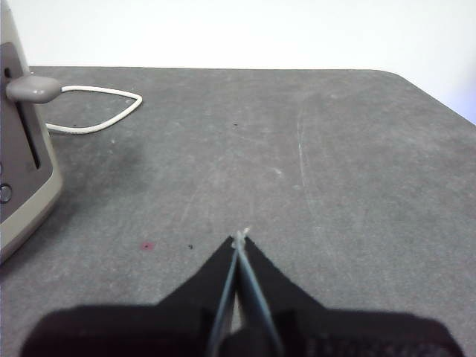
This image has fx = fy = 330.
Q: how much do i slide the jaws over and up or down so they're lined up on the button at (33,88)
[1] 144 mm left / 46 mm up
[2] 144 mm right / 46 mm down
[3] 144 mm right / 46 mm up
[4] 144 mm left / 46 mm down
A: 1
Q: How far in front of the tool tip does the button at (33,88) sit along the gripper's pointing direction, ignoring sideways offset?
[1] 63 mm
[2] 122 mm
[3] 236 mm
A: 2
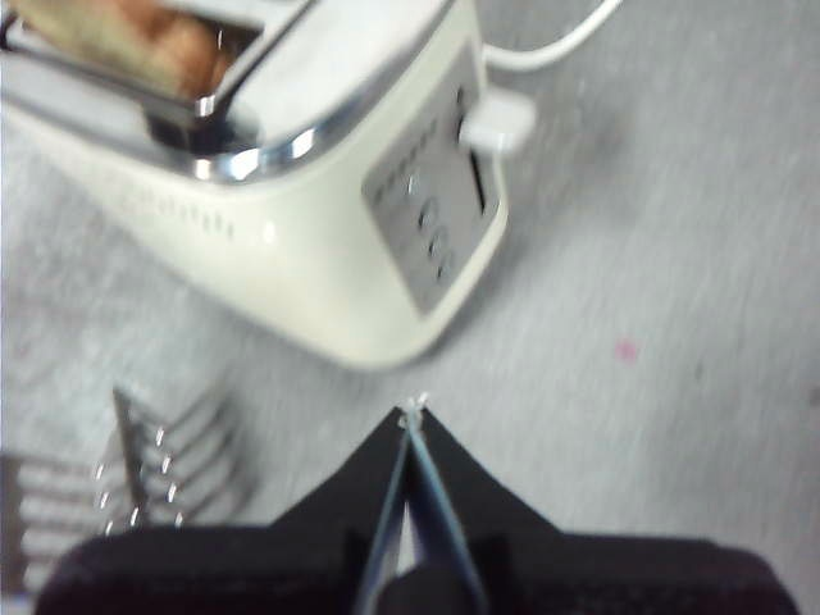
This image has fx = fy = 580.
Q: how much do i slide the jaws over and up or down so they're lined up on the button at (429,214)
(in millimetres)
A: 5 mm right / 16 mm up
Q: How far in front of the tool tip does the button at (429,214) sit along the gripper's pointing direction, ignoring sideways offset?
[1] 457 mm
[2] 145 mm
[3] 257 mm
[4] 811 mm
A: 2
